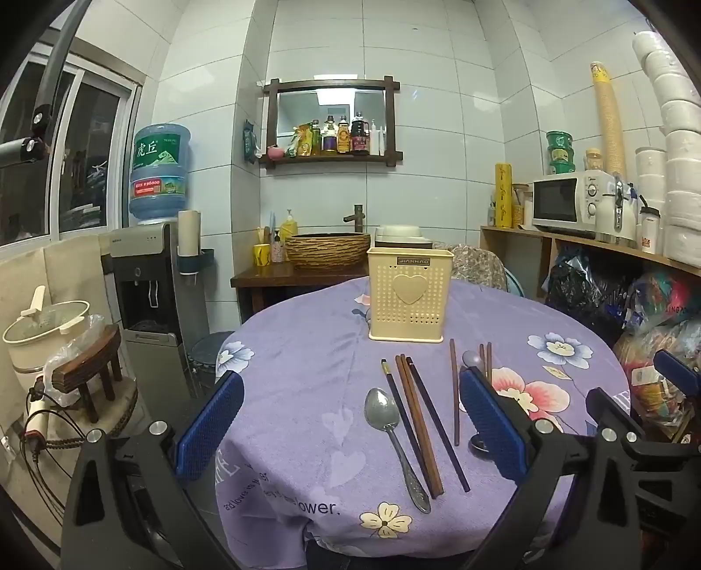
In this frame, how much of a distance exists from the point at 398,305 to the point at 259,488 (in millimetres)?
344

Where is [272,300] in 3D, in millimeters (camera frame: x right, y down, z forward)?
(-348, 28, 1154)

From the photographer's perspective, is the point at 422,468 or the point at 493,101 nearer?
the point at 422,468

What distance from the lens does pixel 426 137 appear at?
131.2 cm

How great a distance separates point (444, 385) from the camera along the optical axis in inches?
13.00

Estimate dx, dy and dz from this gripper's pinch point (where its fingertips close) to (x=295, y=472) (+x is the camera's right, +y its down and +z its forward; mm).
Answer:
(-49, 125, 68)

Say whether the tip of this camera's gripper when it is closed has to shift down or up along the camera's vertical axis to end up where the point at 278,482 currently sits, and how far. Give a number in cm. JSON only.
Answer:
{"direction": "down", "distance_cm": 13.3}

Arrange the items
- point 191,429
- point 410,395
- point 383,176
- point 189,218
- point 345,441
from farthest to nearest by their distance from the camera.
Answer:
point 383,176 → point 189,218 → point 410,395 → point 345,441 → point 191,429

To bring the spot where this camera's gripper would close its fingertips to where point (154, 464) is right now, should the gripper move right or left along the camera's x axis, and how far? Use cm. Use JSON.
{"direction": "left", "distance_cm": 5.2}

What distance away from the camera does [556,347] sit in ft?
1.274

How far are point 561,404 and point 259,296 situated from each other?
1.054 metres

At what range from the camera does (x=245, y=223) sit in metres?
1.178

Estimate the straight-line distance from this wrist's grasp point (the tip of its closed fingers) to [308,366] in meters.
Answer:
0.268

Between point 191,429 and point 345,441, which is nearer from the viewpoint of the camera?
point 191,429

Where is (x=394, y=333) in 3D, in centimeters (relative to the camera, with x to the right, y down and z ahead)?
(7.6, 6.8, 46.2)

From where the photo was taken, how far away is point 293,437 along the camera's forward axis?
24.4 centimetres

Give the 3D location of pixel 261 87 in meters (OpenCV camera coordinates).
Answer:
(-0.511, -1.178, 1.132)

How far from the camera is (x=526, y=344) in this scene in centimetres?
41.3

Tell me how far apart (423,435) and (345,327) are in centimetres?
30.2

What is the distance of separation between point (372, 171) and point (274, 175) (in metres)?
0.544

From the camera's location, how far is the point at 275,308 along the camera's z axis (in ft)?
2.067

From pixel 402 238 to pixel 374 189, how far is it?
554mm

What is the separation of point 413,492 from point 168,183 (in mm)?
1126

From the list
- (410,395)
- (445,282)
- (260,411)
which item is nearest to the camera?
(260,411)

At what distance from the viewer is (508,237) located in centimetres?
142.9

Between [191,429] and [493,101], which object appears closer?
[191,429]

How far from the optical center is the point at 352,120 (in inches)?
49.11
